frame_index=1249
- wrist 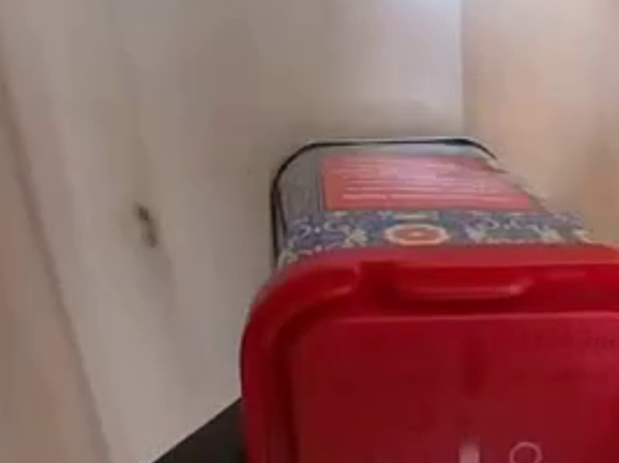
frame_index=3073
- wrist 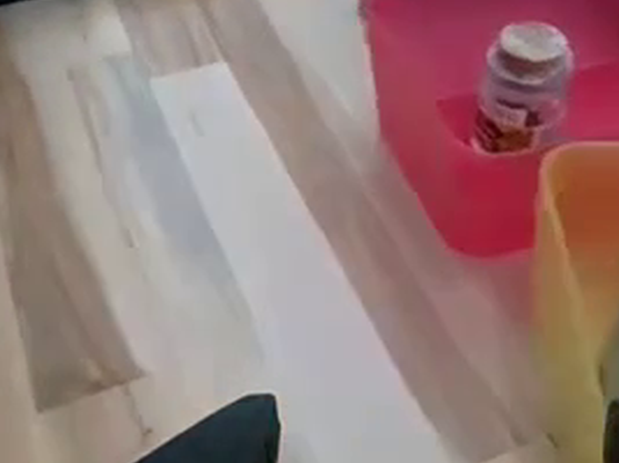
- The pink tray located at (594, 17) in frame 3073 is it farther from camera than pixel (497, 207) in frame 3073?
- Yes.
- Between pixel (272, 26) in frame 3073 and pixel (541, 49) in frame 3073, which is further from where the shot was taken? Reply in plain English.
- I think pixel (272, 26) in frame 3073.
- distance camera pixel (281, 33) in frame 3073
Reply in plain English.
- About 45.6 cm from the camera.
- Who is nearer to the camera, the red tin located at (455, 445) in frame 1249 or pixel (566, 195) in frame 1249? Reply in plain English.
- It looks like the red tin located at (455, 445) in frame 1249 is nearer.
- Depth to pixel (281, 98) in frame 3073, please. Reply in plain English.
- Somewhere near 41.3 cm.
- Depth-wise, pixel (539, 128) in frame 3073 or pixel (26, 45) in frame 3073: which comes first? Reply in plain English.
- Pixel (539, 128) in frame 3073.
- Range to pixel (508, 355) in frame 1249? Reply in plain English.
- I'd estimate 7.3 cm.
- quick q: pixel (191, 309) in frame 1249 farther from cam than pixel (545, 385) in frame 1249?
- Yes.
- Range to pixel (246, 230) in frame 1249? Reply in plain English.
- That's 18.5 cm.
